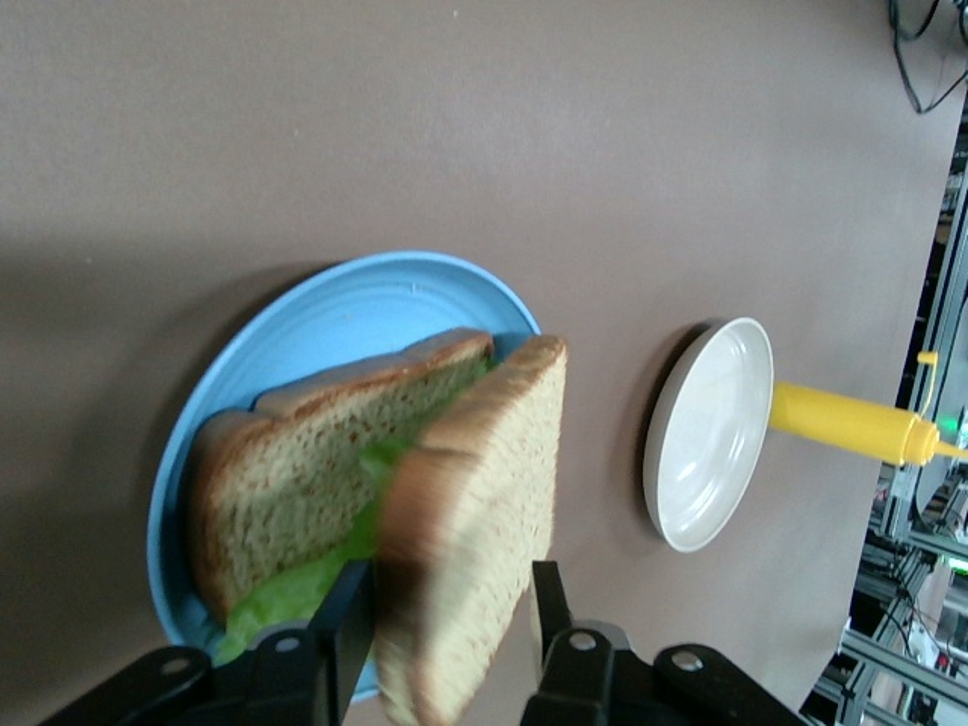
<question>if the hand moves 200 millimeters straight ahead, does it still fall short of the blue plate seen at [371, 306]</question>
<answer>No</answer>
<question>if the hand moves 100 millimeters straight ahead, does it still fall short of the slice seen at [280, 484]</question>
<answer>No</answer>
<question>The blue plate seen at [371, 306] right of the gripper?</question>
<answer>No</answer>
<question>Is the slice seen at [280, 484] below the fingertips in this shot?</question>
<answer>No</answer>
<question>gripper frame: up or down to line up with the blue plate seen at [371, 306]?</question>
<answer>up</answer>
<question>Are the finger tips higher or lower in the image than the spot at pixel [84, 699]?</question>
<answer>Higher</answer>
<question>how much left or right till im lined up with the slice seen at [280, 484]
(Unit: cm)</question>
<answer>left 6.8</answer>
